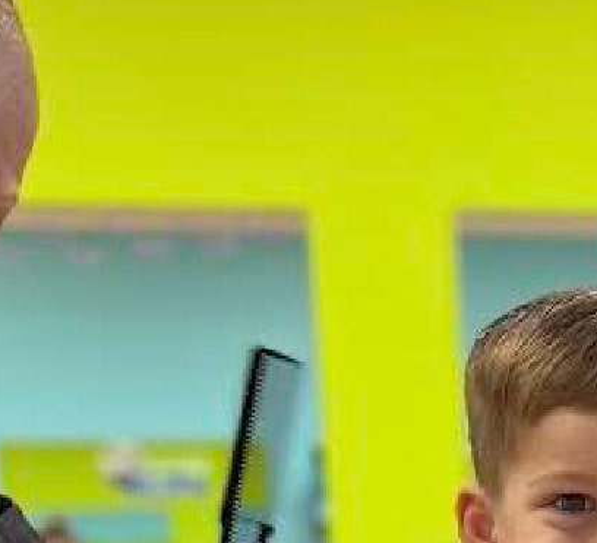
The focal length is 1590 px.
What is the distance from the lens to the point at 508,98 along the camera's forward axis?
3.70 m

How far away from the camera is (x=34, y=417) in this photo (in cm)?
341

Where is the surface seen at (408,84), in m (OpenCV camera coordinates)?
(0.25, -0.42, 3.66)

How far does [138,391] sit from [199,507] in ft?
0.94

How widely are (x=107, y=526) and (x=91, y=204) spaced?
704 mm

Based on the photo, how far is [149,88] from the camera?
358cm

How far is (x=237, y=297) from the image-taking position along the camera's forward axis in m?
3.54

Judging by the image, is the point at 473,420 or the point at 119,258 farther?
the point at 119,258

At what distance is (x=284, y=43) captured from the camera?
363cm

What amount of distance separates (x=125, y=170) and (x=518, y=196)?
2.95ft

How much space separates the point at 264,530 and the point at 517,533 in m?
0.25

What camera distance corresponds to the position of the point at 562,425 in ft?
3.68

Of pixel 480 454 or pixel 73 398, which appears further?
pixel 73 398

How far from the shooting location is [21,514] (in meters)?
1.04

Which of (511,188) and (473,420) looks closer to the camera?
(473,420)

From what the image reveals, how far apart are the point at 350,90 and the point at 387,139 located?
0.14 m

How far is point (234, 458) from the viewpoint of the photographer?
1.20m

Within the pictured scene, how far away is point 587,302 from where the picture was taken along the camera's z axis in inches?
46.3

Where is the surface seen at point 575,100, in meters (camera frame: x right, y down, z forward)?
(0.65, -0.40, 3.74)

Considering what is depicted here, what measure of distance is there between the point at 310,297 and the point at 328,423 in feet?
0.93

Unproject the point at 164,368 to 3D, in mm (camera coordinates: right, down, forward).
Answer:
(-293, 211, 3477)
